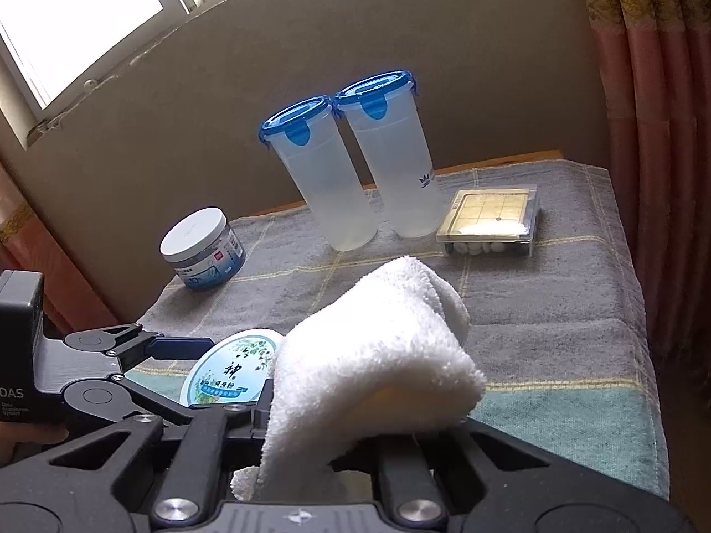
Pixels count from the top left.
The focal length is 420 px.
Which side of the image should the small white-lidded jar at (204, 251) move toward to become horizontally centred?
Right
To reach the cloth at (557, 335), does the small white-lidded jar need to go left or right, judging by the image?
Right
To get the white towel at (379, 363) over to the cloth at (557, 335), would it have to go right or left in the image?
Right
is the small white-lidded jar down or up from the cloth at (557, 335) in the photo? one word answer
Up
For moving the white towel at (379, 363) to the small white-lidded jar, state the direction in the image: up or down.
Up
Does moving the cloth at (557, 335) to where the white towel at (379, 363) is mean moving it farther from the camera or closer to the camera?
Closer
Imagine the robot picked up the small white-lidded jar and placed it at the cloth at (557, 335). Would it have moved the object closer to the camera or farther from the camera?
Closer
